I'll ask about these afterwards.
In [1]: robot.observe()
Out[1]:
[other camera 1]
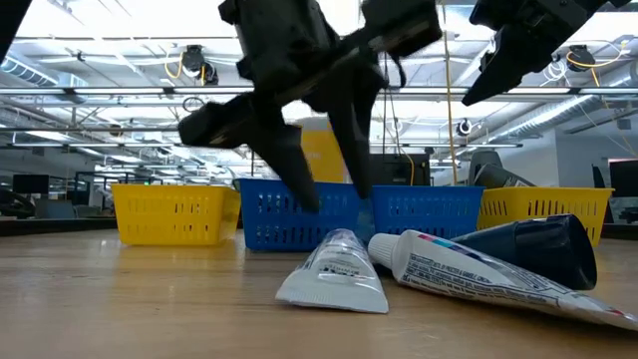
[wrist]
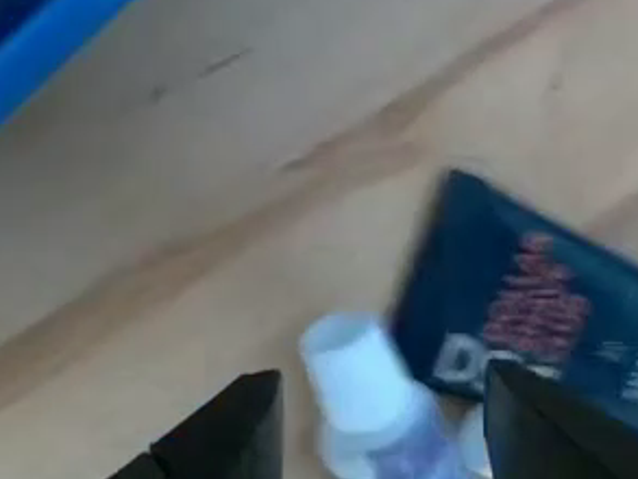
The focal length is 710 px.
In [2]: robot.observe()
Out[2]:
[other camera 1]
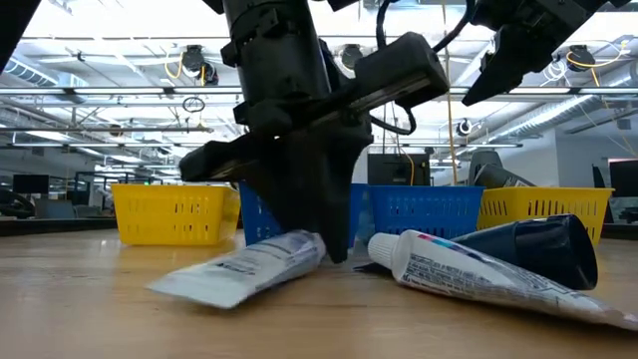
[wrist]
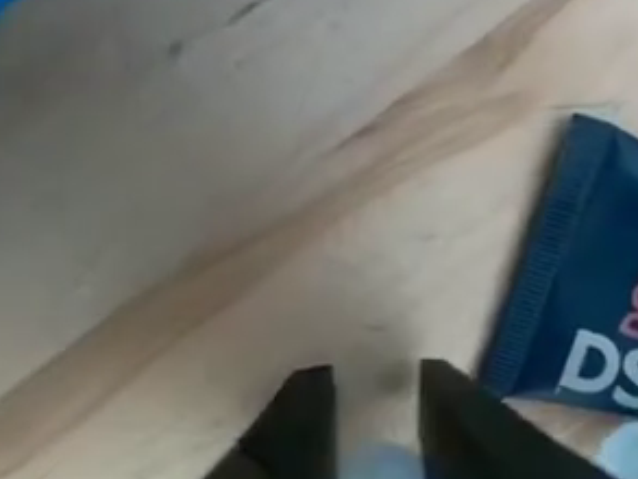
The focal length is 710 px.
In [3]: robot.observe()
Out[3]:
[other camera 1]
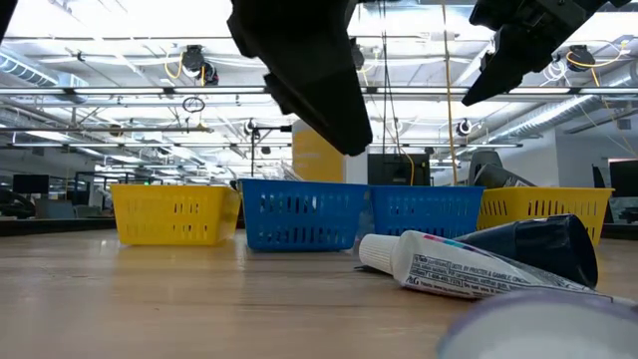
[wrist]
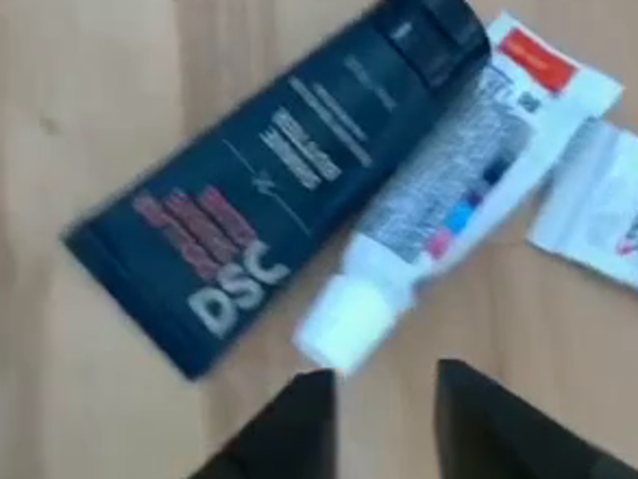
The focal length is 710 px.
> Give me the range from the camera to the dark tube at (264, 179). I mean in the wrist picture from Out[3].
Estimated at 15.6 centimeters.
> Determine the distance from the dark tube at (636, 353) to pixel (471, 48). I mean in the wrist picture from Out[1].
Roughly 7.1 centimeters in a straight line.
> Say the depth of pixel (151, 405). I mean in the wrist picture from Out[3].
Somewhere near 16.4 centimeters.
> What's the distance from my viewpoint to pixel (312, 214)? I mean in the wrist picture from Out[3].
Its depth is about 15.7 centimeters.
